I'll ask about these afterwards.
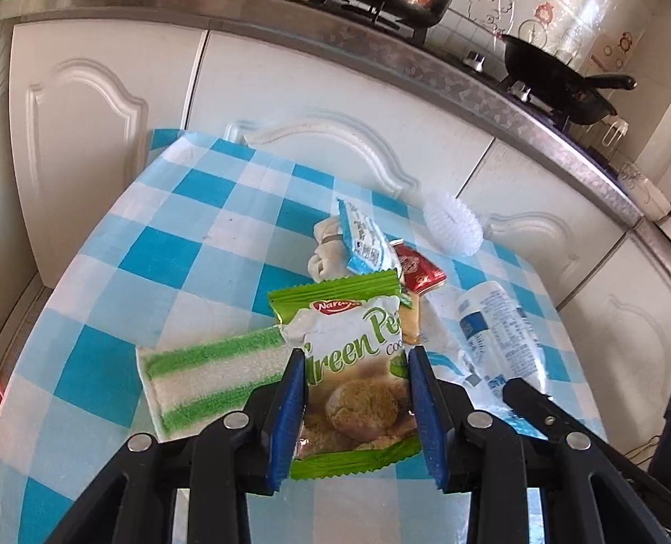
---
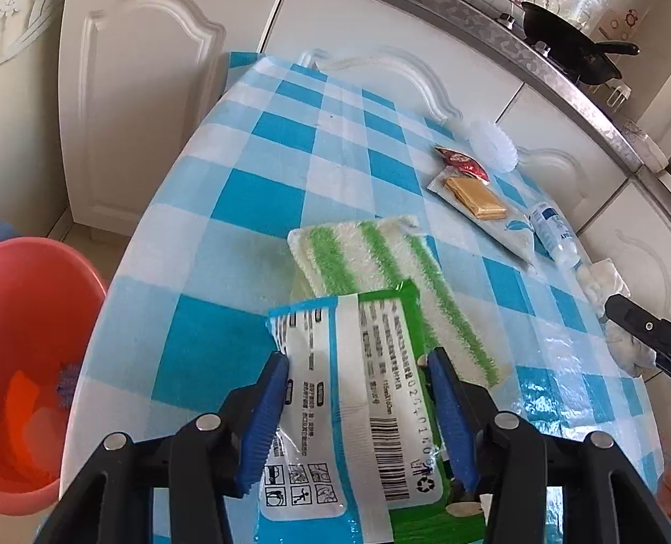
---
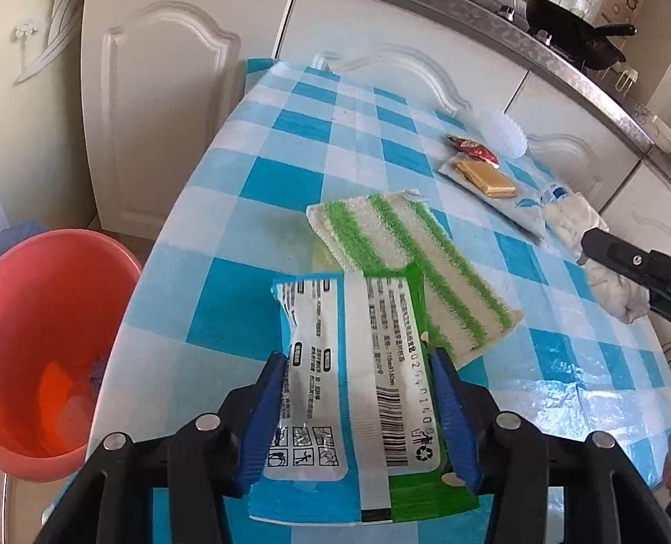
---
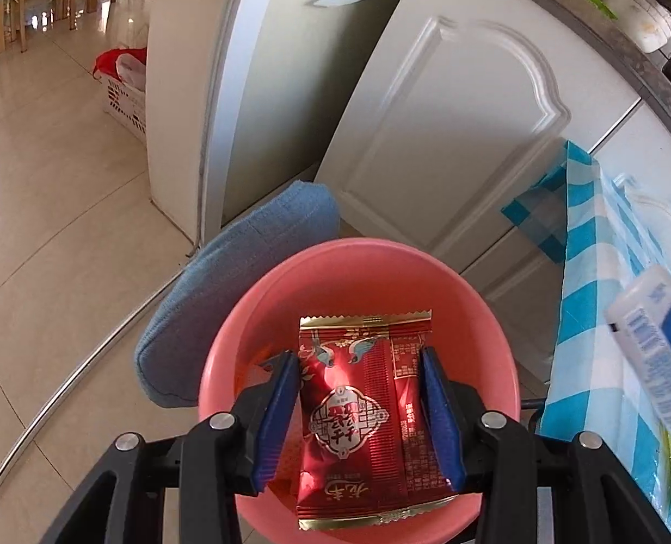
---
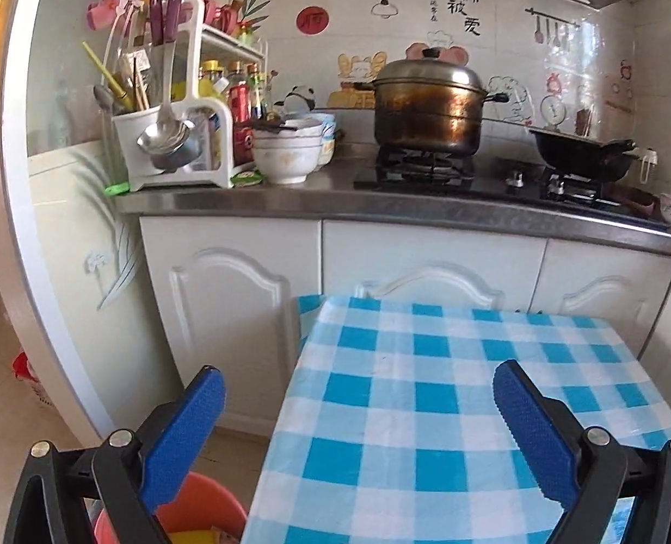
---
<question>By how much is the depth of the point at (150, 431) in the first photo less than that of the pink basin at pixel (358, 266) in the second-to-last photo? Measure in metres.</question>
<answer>0.095</answer>
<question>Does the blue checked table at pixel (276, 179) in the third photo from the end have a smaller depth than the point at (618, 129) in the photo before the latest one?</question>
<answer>Yes.</answer>
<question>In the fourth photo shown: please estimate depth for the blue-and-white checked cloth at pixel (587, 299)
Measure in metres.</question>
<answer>0.217</answer>
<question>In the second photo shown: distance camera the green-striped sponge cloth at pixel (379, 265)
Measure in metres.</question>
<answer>0.187</answer>
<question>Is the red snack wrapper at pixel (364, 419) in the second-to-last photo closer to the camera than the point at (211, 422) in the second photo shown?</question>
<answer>No.</answer>
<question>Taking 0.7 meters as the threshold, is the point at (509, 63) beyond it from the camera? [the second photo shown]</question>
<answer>No.</answer>
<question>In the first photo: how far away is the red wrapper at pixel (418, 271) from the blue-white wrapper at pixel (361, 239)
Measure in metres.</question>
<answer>0.082</answer>
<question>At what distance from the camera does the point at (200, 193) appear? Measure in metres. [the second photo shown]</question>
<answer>0.198</answer>
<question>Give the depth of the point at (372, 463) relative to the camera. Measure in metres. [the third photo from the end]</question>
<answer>0.099</answer>
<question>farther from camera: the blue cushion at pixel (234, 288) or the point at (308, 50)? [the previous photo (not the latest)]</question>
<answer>point at (308, 50)</answer>
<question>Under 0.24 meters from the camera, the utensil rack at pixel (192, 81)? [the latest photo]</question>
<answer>No.</answer>
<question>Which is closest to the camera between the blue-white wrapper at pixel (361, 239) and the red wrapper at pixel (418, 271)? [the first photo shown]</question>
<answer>blue-white wrapper</answer>
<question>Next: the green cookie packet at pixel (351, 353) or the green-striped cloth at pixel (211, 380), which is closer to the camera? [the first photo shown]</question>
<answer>green cookie packet</answer>
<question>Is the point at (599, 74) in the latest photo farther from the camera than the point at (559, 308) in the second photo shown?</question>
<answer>Yes.</answer>
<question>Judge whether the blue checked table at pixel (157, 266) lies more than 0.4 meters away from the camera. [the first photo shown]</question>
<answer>No.</answer>
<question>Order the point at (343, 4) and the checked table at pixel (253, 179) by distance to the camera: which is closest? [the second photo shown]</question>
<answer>checked table at pixel (253, 179)</answer>
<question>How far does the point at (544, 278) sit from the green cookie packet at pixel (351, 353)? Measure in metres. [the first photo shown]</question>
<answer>0.640</answer>
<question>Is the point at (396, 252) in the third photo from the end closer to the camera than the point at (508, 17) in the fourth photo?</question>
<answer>Yes.</answer>
